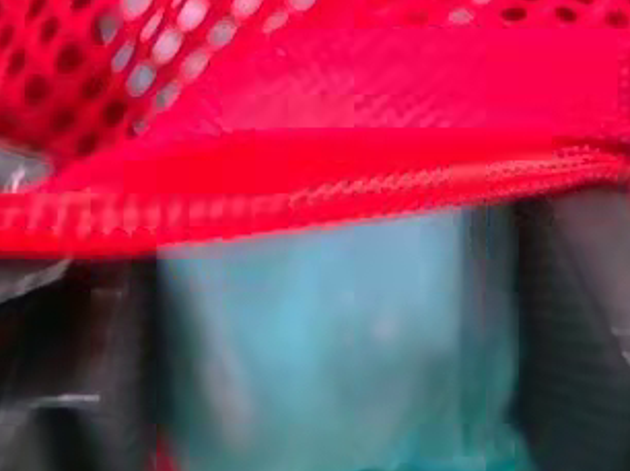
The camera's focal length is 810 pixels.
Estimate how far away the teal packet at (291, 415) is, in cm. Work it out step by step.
Real size ≈ 3.3 cm
Edges: (169, 433), (516, 384)
Size in pixels = √((516 − 169)² + (433 − 384)²) = 350 px
Distance from the camera = focal length × real size ÷ size in pixels = 810 × 3.3 ÷ 350 = 7.6 cm
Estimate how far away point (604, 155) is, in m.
0.078
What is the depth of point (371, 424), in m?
0.075
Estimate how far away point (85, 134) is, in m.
0.101
